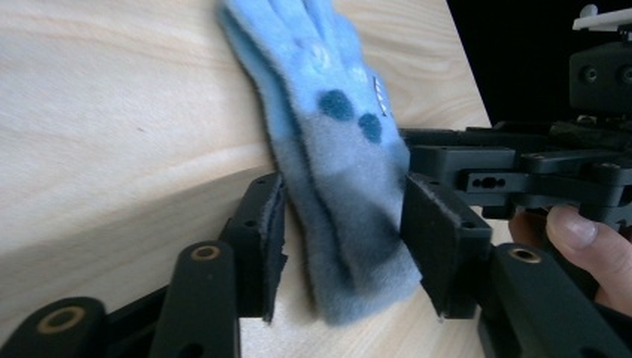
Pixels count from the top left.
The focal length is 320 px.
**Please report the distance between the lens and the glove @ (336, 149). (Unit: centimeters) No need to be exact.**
About 11 cm.

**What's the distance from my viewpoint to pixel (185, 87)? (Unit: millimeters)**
About 98 mm.

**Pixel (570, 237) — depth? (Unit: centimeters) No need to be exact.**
About 13 cm.

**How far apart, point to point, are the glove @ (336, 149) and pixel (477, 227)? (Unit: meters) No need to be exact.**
About 0.06 m.

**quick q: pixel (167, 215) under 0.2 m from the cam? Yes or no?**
Yes.

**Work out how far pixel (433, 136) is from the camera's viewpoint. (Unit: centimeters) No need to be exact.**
About 17 cm.

